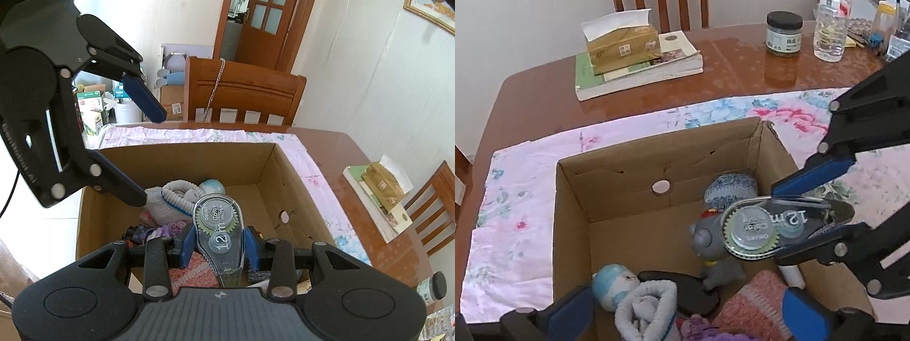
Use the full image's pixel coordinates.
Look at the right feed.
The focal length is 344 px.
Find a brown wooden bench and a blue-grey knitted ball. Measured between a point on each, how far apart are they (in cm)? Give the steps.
Brown wooden bench: at (738, 57), depth ~ 62.1 cm
Blue-grey knitted ball: at (731, 186), depth ~ 36.5 cm
Offset across the image ~ 27.8 cm
Depth offset = 62.1 - 36.5 = 25.6 cm
Straight-line distance = sqrt(offset across the image**2 + depth offset**2) = sqrt(27.8**2 + 25.6**2) = 37.8 cm
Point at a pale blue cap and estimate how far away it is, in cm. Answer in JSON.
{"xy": [605, 283], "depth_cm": 30.6}
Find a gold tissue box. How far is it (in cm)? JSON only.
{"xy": [622, 44], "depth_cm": 54.8}
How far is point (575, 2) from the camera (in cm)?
112.9
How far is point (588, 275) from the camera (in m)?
0.341
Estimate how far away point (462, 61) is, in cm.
116.9
